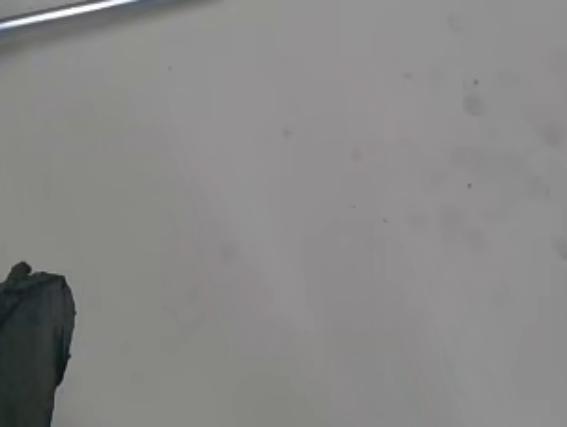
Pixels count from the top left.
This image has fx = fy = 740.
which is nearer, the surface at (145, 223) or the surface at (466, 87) The surface at (145, 223).
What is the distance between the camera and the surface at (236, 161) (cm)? 20.3 centimetres.
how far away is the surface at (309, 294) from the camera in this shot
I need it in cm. 19.3 centimetres.
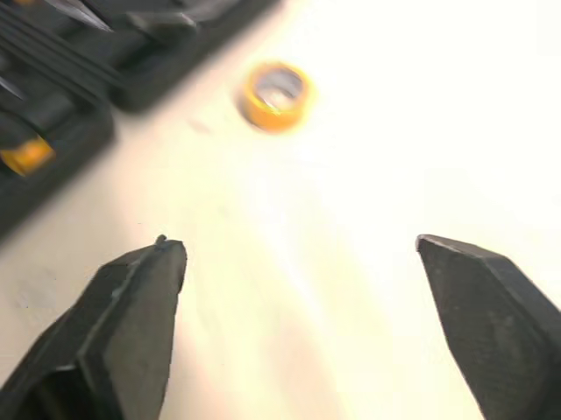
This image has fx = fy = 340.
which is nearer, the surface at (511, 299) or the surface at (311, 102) The surface at (511, 299).
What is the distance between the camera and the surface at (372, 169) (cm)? 23.6 centimetres.
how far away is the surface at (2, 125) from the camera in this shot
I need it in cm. 19.8 centimetres.
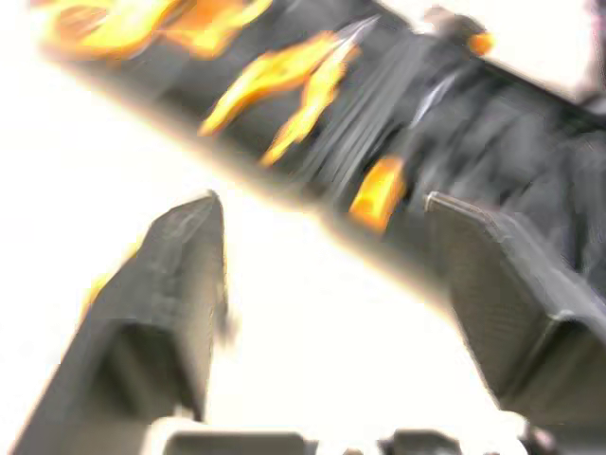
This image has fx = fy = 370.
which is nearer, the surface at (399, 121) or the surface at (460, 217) The surface at (460, 217).
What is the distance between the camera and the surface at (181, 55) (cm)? 21.6 centimetres.
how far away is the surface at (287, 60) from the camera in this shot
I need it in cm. 22.9 centimetres.
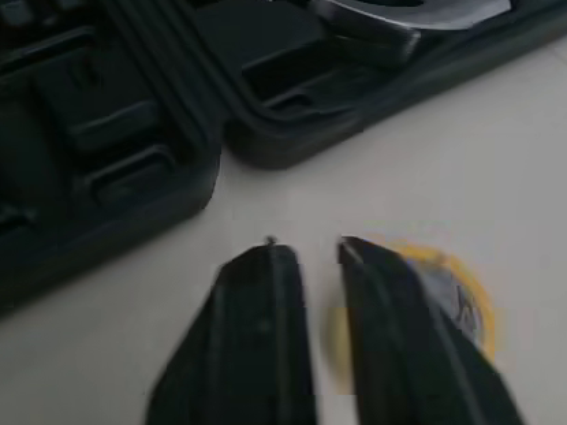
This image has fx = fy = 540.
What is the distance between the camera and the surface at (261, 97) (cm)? 18.4 centimetres.
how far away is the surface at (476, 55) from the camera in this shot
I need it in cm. 20.2 centimetres.
